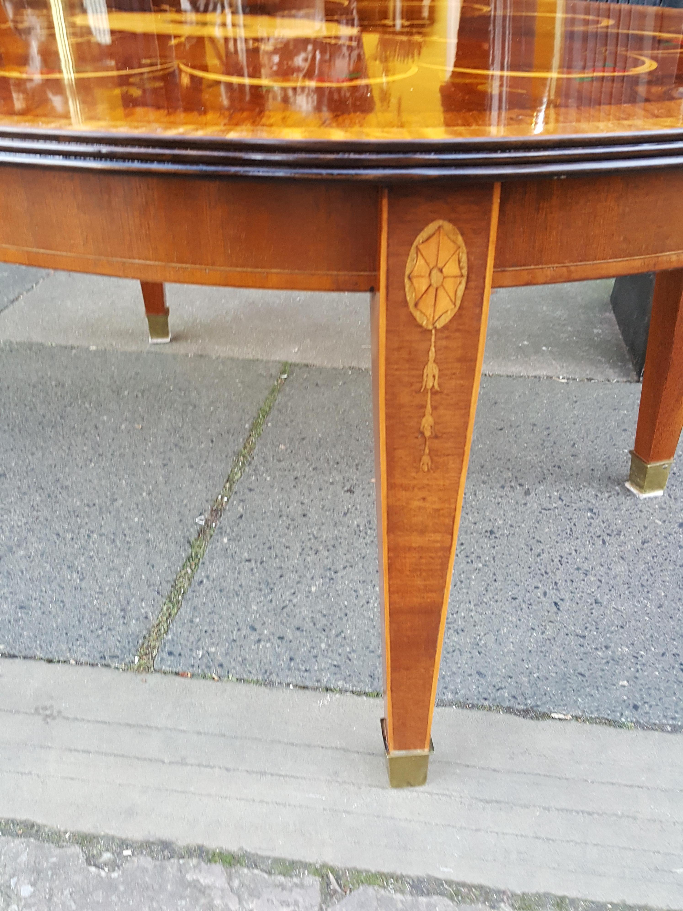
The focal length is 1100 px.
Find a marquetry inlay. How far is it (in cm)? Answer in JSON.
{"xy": [434, 301], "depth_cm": 101.9}
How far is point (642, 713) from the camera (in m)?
1.403
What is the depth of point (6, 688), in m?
1.455
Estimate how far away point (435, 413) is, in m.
1.078
